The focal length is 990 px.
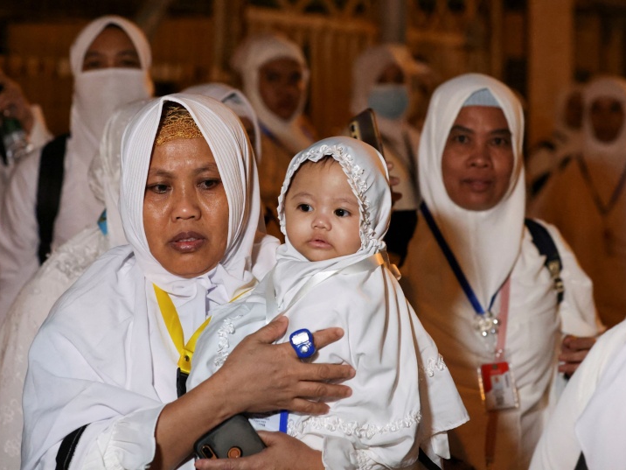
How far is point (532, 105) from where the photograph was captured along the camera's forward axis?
12.5 meters

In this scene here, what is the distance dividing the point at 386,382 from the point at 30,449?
984mm

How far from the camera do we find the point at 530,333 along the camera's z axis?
3.96 meters

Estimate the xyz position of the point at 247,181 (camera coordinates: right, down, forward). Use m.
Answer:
(-0.19, -0.16, 2.96)

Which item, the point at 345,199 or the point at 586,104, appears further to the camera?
the point at 586,104

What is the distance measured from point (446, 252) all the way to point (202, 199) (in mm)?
1528

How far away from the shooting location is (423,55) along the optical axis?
11.6 metres

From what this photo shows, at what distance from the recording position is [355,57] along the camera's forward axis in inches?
431

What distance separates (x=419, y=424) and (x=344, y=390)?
0.23 metres

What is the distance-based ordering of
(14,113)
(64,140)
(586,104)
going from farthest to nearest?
(586,104)
(14,113)
(64,140)

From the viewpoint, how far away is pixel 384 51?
27.3ft

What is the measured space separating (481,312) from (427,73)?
521 cm

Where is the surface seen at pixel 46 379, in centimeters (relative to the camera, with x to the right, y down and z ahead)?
(-72, 39, 267)

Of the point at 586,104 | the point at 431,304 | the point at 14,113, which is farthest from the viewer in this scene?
the point at 586,104

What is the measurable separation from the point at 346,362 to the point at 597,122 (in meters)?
6.68

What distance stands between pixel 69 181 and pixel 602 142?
17.2ft

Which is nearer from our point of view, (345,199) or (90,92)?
(345,199)

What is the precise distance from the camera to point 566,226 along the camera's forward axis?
292 inches

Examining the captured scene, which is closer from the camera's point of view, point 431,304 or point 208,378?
point 208,378

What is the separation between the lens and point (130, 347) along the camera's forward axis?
9.01 ft

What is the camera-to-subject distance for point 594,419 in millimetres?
2516

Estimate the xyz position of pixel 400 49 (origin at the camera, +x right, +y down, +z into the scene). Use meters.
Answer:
(0.75, -1.59, 8.53)

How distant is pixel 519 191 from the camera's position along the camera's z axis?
13.8 feet
